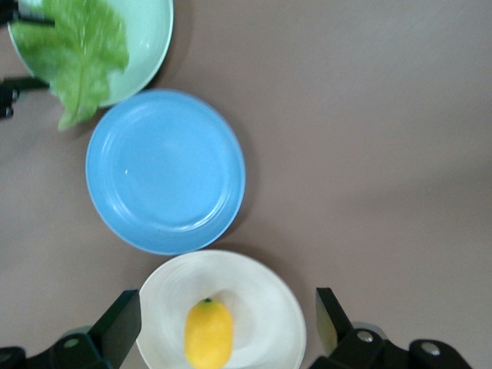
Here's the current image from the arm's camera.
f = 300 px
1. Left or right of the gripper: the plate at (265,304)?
right
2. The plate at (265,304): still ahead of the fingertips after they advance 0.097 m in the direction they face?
Yes.
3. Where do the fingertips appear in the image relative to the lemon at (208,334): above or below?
Above.
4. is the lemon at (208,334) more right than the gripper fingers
No.
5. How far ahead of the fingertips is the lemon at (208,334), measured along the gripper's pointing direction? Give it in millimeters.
168
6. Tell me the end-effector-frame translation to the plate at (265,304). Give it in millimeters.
right: 36, down: 119, forward: 209
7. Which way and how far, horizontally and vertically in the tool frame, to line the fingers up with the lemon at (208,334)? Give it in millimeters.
left: 34, down: 135
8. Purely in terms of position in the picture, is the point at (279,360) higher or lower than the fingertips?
Lower.
